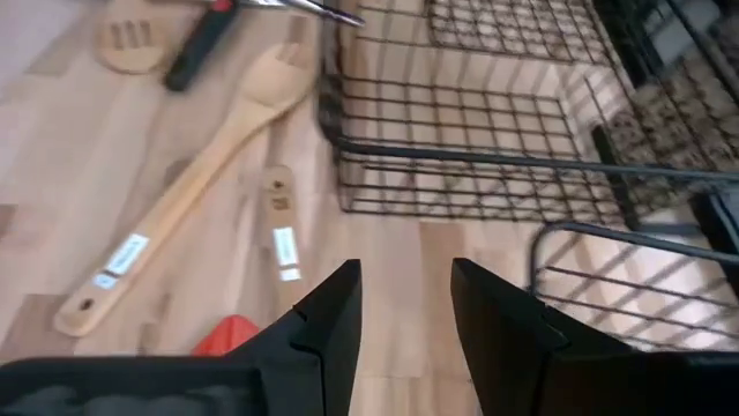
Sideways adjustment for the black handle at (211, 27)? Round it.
Left by 17 cm
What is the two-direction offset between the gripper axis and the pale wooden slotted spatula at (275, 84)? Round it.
Left by 11 cm; up by 4 cm
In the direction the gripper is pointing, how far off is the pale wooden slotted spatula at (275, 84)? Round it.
About 27 cm
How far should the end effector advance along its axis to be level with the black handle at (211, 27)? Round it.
About 29 cm
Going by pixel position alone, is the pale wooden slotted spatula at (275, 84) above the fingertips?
Yes
